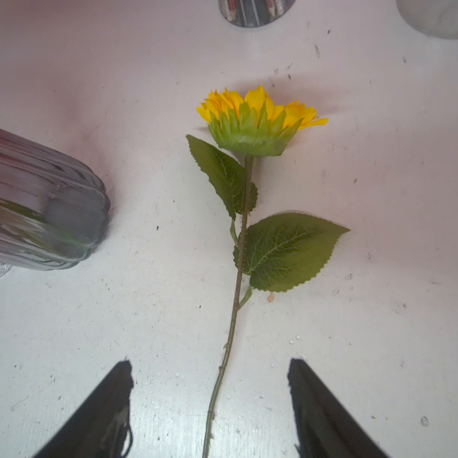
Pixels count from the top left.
> If the image is revealed gradually from the bottom up, which of the small sunflower at 253,126 or the leaf at 289,241 appears last?
The small sunflower.
> Rotating the picture 90 degrees counterclockwise, which would sit farther right, the leaf at 289,241 or the green stem at 249,158?
The leaf.
